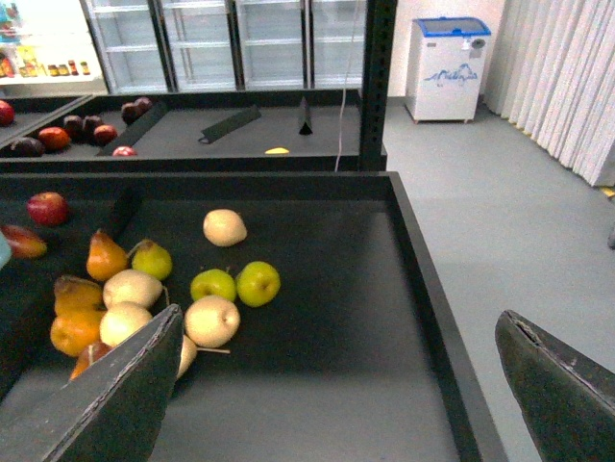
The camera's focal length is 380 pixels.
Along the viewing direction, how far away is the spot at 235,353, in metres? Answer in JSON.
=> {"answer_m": 0.584}
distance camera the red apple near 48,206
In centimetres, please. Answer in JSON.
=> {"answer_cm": 87.1}
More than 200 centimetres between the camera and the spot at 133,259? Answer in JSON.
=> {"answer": false}
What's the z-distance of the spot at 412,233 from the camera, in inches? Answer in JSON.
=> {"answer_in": 29.7}
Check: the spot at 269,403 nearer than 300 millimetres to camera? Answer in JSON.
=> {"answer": false}
